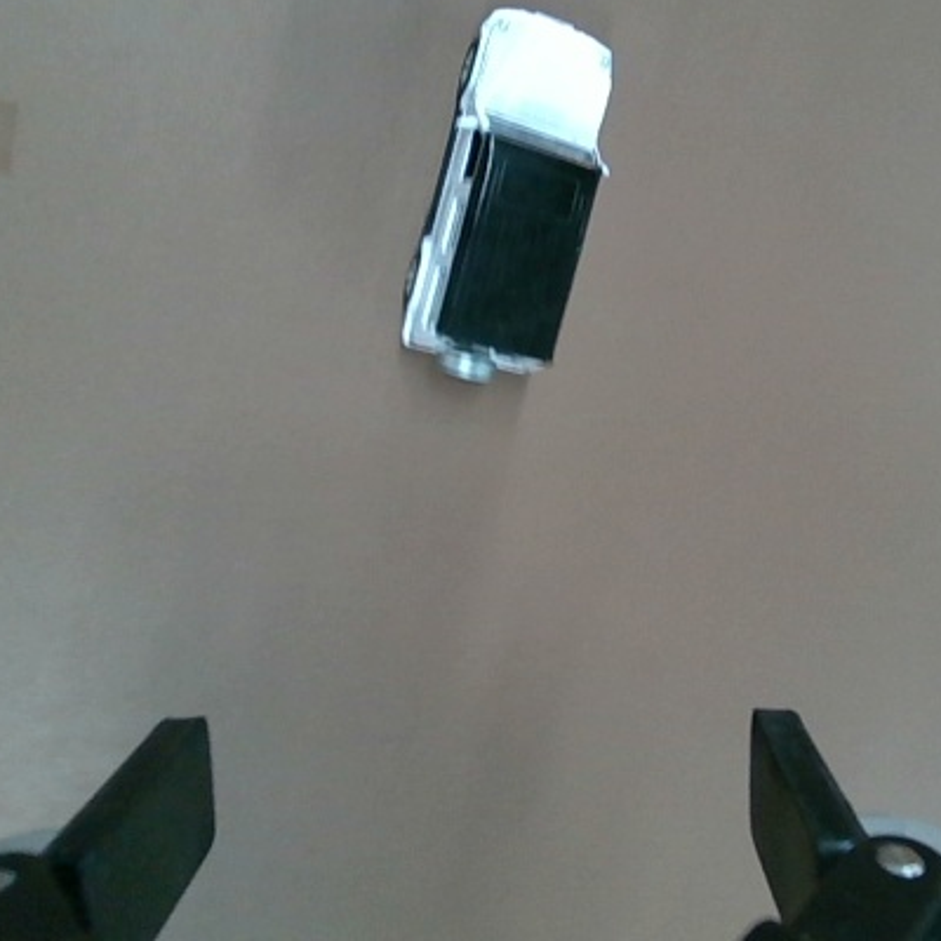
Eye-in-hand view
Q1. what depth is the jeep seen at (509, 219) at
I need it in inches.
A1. ~12.6 in

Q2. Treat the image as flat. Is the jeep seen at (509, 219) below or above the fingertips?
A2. above

